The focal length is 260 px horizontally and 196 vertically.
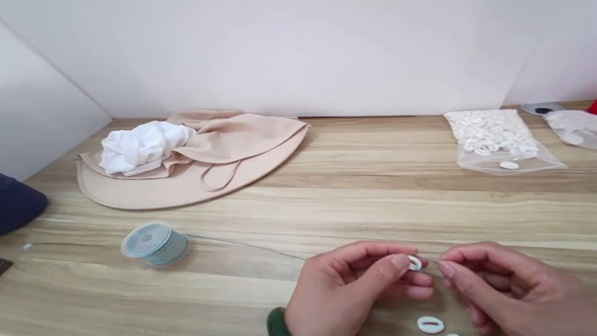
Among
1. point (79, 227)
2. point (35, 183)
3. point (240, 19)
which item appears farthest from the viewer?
point (240, 19)

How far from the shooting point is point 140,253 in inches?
11.68

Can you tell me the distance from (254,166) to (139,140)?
0.183 meters

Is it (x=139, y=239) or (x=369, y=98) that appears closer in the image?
(x=139, y=239)

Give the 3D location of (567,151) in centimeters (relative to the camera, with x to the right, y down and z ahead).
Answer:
(35.6, -2.7, 31.2)

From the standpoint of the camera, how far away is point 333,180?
36.2 centimetres

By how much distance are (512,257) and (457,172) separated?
17.9 cm

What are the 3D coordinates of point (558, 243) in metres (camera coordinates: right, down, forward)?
(0.254, 0.097, 0.244)

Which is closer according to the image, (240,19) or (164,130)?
(164,130)

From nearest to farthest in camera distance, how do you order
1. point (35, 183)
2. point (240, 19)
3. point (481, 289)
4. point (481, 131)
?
point (481, 289), point (481, 131), point (35, 183), point (240, 19)

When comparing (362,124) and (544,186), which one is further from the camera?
(362,124)

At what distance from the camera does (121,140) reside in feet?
1.385

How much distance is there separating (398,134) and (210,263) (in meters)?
0.340

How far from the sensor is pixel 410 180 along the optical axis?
33.7 cm

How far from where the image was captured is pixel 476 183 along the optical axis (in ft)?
1.023

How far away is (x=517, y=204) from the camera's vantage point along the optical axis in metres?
0.282

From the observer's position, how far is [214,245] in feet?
1.060

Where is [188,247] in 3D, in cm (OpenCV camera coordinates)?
(-12.4, 12.0, 33.1)

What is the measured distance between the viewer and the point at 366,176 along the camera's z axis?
0.356m

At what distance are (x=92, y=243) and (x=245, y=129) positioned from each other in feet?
0.924

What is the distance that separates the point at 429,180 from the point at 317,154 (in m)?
0.167

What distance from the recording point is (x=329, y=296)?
19.5cm

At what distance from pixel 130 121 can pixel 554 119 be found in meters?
0.858
